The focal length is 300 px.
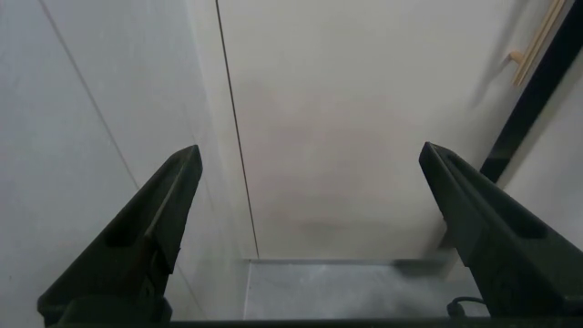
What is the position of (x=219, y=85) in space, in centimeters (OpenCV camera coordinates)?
(-9.1, -10.8, 38.4)

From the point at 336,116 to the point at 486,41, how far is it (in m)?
0.204

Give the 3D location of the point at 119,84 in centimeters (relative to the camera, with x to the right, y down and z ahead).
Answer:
(-11.5, -5.7, 19.9)

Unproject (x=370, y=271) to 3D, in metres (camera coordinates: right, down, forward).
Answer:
(0.210, 0.270, 0.769)

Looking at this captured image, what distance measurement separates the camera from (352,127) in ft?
1.429

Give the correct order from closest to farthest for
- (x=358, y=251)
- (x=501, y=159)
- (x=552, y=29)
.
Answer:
1. (x=552, y=29)
2. (x=501, y=159)
3. (x=358, y=251)

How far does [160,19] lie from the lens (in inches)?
10.17

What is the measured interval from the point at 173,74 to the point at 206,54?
0.084 meters

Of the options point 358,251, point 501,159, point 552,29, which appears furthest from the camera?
point 358,251

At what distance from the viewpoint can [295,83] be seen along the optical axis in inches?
15.16

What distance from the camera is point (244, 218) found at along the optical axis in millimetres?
579

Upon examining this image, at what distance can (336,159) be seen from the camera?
18.92 inches

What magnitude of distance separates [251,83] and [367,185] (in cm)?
27.2

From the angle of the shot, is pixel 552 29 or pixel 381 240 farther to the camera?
pixel 381 240

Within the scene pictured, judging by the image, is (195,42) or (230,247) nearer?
(195,42)

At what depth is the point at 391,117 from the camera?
1.401ft

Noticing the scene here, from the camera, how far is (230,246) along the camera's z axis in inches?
21.51

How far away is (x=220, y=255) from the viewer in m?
0.484

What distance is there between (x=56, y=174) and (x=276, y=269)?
0.676 metres

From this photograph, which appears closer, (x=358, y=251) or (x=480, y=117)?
(x=480, y=117)

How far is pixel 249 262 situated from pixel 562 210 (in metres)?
0.669

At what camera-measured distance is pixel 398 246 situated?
662mm

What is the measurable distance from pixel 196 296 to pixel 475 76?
18.23 inches
